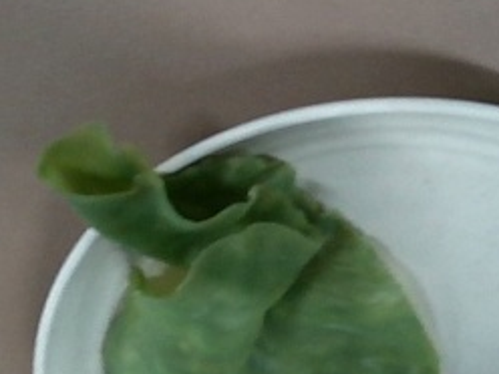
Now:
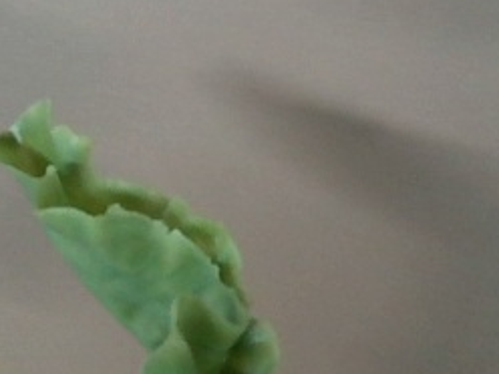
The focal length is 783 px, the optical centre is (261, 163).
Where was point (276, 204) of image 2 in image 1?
out of view
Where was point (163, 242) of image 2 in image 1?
moved
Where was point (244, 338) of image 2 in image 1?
moved
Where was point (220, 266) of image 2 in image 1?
moved
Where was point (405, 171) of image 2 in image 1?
out of view
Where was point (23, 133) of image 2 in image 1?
moved
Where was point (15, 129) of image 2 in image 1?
moved
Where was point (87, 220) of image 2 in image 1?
moved
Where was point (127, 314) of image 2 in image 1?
moved
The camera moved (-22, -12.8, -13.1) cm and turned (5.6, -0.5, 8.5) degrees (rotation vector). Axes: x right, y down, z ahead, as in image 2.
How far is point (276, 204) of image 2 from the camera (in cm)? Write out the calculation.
Match in image 1: out of view, so can't triangulate
Estimated depth ≈ 30.8 cm
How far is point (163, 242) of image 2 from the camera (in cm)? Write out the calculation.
Match in image 1: it moved, so can't triangulate
Estimated depth ≈ 13.6 cm
